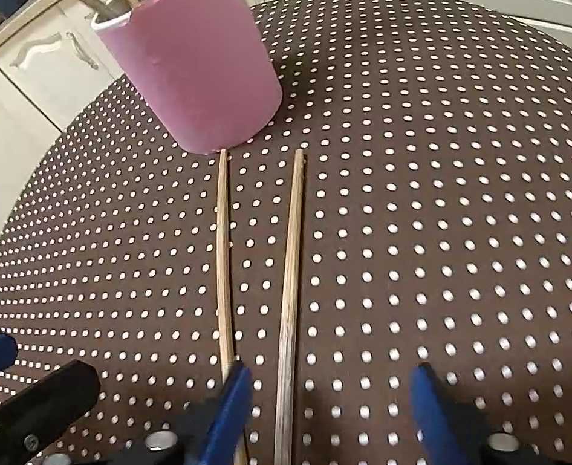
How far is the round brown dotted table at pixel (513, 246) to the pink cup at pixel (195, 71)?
174 millimeters

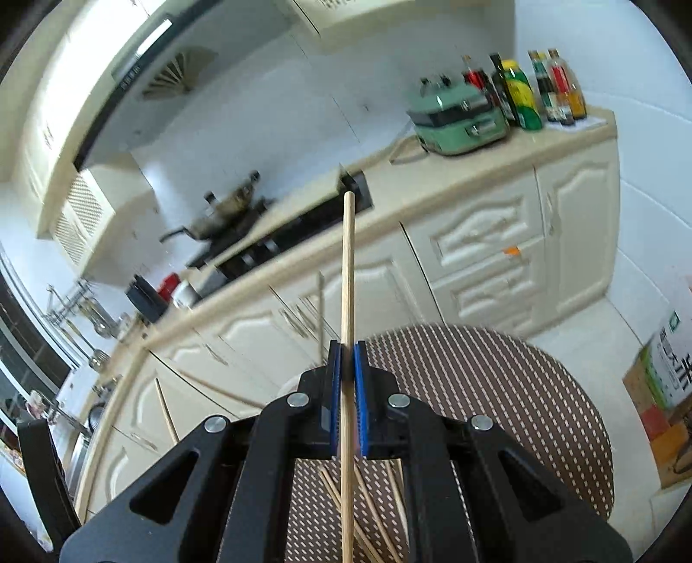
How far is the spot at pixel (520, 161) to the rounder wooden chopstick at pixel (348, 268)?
635 millimeters

